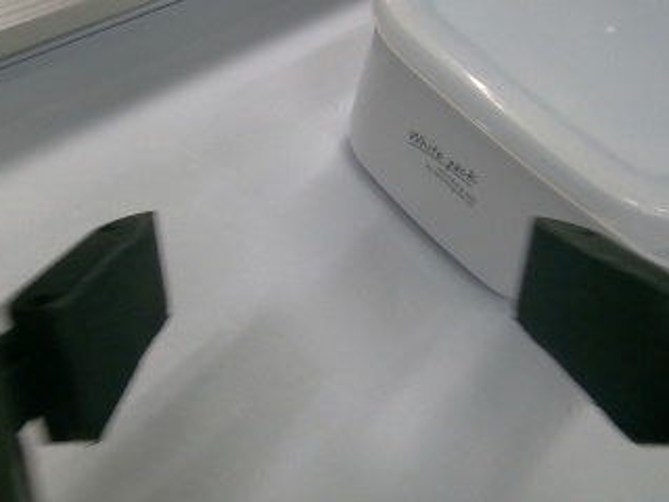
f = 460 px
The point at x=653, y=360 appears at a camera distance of 7 cm.
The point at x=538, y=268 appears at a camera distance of 9 cm.
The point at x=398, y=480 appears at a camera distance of 13 cm.
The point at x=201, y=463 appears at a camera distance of 12 cm.
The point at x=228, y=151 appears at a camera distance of 17 cm.
